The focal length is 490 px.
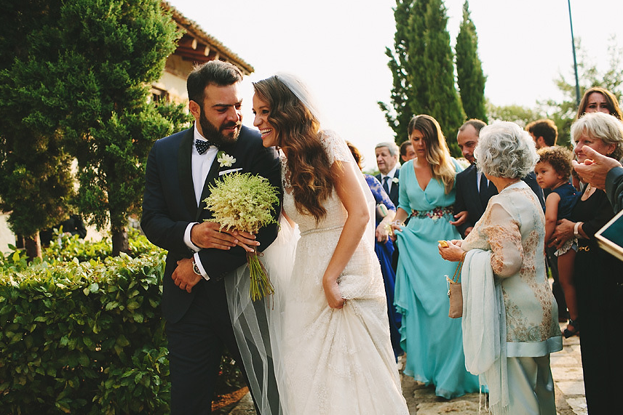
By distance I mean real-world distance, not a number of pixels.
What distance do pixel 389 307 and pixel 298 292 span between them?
2824 millimetres

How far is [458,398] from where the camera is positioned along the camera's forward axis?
440 cm

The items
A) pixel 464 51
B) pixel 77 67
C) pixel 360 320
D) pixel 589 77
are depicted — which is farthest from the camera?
pixel 589 77

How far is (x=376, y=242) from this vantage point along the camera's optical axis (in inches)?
221

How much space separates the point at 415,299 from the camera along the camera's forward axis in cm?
495

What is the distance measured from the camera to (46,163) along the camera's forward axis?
6.48m

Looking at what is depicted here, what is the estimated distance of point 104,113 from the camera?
5.34 meters

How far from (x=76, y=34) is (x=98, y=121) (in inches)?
40.8

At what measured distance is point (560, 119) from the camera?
42.2 m

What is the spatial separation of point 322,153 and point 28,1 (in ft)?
17.0

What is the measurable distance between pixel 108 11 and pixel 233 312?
156 inches

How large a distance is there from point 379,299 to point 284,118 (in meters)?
1.19

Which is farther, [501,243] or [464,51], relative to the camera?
[464,51]

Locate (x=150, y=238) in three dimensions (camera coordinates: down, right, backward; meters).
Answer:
(0.19, -0.98, -2.96)

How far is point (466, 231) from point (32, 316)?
3.75 m

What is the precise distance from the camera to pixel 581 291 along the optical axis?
10.7 feet

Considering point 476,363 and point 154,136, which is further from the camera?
point 154,136

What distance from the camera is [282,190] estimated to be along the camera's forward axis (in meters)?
3.05

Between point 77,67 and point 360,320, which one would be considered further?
point 77,67

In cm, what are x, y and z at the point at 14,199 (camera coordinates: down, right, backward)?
(-10, -386, -635)

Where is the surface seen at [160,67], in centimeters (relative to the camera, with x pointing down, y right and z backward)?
(-162, -175, -566)

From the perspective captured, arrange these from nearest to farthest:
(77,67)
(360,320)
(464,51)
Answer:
(360,320) < (77,67) < (464,51)

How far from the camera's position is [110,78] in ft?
17.3
